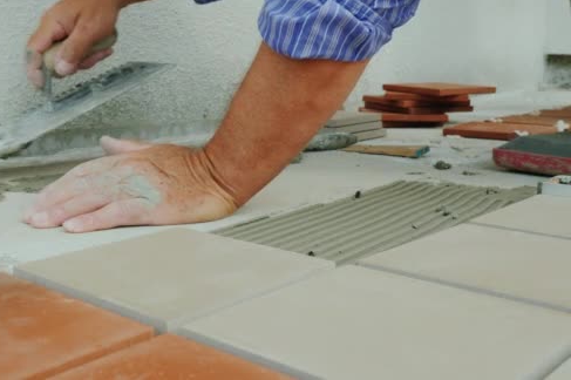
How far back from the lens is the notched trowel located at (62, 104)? approx. 48.4 inches
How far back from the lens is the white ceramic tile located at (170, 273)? approx. 32.0 inches
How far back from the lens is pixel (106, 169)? approx. 38.5 inches
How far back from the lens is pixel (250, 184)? approx. 39.4 inches
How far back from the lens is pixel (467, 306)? approx. 29.9 inches
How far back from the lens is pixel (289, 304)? approx. 29.8 inches
